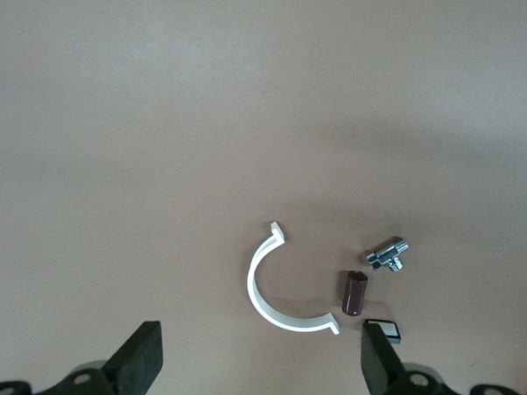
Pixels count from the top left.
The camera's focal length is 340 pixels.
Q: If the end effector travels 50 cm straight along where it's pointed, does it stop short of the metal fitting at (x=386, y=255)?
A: nope
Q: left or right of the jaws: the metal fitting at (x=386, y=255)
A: right
